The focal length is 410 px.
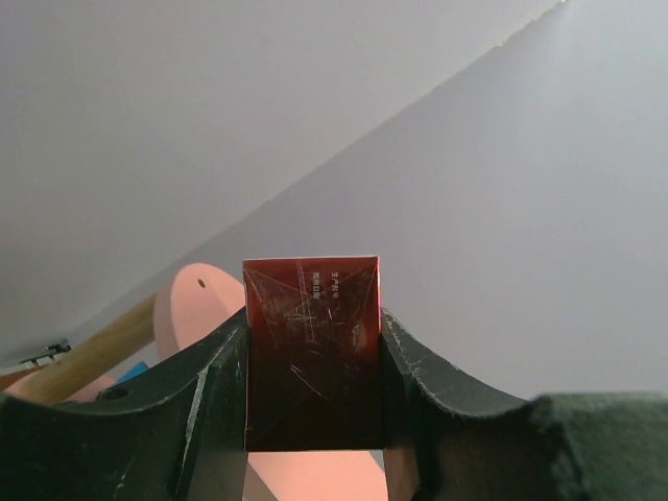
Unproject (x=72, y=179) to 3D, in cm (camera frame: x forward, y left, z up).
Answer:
(31.6, 21.1, 5.9)

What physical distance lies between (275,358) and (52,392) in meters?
0.284

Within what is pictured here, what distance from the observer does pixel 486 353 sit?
1.854ft

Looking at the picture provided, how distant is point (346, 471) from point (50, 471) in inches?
13.32

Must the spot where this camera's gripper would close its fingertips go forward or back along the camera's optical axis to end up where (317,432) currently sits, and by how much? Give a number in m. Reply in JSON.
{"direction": "back", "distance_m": 0.028}

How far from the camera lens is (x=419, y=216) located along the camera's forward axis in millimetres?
592

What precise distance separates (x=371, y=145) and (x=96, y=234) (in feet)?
1.262

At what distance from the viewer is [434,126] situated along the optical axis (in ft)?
1.974

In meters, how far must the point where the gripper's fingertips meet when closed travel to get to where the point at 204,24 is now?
0.229

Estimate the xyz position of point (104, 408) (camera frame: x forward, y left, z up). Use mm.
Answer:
(63, 37, -24)

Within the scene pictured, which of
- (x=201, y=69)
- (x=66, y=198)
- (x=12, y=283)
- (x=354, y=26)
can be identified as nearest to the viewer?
(x=201, y=69)

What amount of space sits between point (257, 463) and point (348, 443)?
14.5 centimetres

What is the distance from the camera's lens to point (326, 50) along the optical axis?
14.84 inches

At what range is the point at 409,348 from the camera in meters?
0.105

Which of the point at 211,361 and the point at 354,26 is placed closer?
the point at 211,361

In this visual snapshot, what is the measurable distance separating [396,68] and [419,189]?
6.83 inches

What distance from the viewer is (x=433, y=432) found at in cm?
6.5

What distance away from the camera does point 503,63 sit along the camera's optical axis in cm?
60.1

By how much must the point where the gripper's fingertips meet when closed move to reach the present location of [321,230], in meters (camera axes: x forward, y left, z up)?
(0.462, 0.020, 0.060)

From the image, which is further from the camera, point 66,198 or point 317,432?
point 66,198

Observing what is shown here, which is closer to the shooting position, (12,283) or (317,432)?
(317,432)

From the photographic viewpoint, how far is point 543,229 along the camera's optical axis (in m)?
0.568

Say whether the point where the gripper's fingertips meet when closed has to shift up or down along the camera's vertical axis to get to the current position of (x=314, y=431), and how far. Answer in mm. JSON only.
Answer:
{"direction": "down", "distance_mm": 28}

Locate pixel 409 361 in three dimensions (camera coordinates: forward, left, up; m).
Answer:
(0.096, -0.016, -0.025)

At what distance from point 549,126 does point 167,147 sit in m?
0.512

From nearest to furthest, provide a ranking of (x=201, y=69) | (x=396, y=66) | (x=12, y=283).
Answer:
(x=201, y=69) → (x=12, y=283) → (x=396, y=66)

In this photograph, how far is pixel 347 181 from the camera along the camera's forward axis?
0.611 meters
